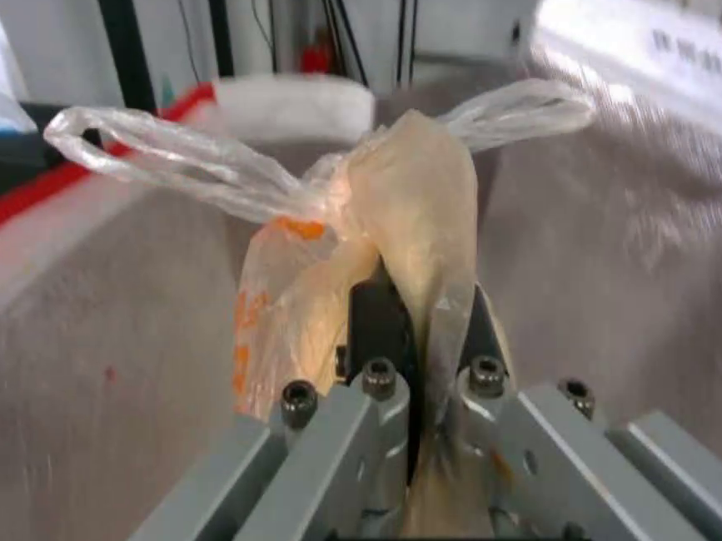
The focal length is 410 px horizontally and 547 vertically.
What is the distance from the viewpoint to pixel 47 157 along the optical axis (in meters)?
0.557

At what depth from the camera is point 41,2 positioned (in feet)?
2.141

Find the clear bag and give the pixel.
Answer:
(386, 216)

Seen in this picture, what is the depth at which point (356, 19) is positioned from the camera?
8.919ft

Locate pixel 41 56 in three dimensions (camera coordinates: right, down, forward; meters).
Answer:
(-0.517, -0.260, 0.659)

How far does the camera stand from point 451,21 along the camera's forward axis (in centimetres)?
280.4

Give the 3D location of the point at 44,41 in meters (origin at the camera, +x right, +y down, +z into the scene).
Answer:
(-0.516, -0.281, 0.665)

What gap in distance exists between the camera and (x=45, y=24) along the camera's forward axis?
0.665m

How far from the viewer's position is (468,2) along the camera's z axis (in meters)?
2.747

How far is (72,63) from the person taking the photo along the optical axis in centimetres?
72.6

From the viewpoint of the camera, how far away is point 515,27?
9.147ft
